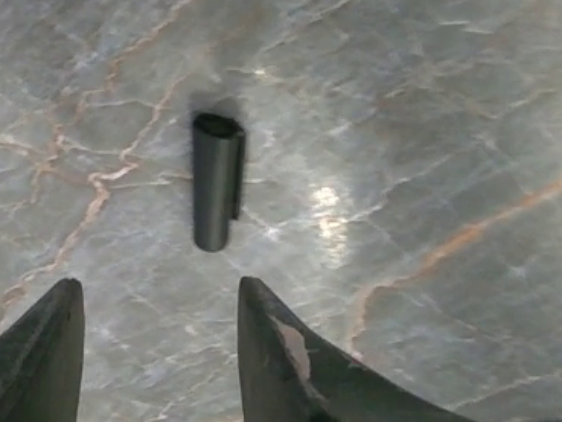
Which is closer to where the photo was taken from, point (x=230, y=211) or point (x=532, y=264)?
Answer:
point (x=230, y=211)
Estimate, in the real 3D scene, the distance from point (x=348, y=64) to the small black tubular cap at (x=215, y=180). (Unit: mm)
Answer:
43
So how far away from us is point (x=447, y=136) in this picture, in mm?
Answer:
181
